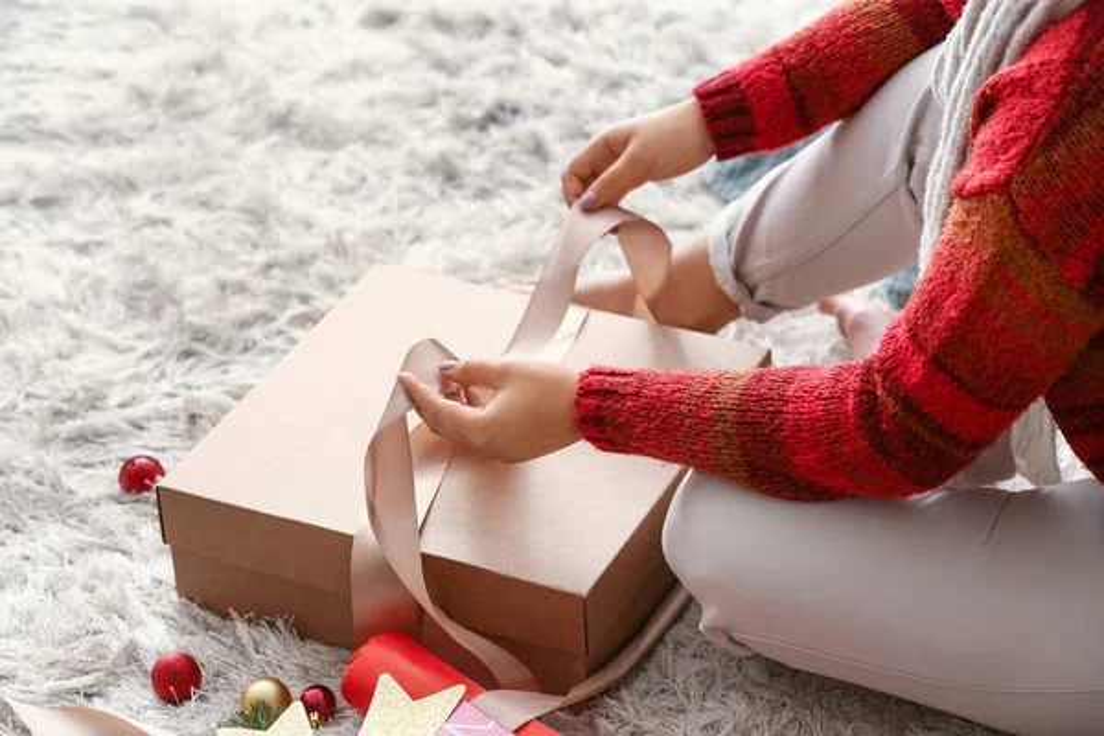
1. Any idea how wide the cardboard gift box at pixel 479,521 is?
0.3 meters.
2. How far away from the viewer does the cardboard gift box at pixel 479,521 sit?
1.8 meters.
